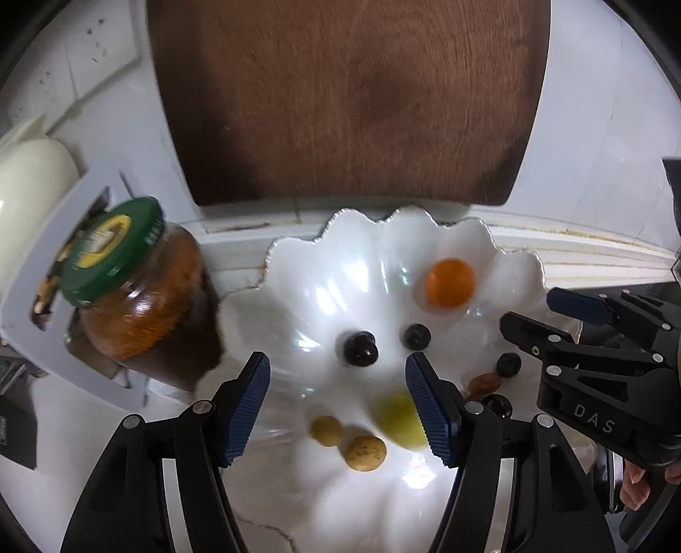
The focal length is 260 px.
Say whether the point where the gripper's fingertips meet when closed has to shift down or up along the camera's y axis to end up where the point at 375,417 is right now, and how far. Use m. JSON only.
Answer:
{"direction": "down", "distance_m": 0.059}

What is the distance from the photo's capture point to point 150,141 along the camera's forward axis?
159mm

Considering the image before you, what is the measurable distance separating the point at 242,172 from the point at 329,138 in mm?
69

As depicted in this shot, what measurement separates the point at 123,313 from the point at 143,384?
0.127m

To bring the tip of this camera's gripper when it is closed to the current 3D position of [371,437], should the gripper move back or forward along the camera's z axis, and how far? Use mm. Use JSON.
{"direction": "forward", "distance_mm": 21}

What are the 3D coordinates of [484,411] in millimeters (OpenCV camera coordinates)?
(48, 40, 68)

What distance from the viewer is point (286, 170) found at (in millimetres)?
171

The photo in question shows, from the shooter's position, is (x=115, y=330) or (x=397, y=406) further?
(x=397, y=406)

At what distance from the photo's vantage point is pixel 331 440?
159 mm

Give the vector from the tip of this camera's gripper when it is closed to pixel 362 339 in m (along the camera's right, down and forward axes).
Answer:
(0.019, 0.003, 0.060)

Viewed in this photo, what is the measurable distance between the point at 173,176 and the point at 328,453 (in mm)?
269

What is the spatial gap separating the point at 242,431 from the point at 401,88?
0.192m

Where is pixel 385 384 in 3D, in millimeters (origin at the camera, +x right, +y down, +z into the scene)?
(37, 73, 189)

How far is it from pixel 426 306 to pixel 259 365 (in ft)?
0.558

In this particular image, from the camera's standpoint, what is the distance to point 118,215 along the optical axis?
11.5 centimetres

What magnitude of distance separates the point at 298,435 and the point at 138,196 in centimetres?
27.3

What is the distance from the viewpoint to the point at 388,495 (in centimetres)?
13.6

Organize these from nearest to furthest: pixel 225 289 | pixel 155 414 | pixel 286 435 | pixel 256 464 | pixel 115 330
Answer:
pixel 115 330, pixel 256 464, pixel 286 435, pixel 155 414, pixel 225 289

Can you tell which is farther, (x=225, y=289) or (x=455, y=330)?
(x=225, y=289)

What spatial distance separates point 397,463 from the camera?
0.501ft

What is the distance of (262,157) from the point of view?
161 millimetres

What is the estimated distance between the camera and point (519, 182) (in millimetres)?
199

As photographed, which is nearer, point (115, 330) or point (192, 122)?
point (115, 330)

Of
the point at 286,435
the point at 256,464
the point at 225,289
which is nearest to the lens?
the point at 256,464

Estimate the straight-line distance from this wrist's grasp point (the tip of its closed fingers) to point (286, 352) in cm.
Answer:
7.3

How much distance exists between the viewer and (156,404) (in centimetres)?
18.4

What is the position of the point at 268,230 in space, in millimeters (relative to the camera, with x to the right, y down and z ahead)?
(-68, -58, 250)
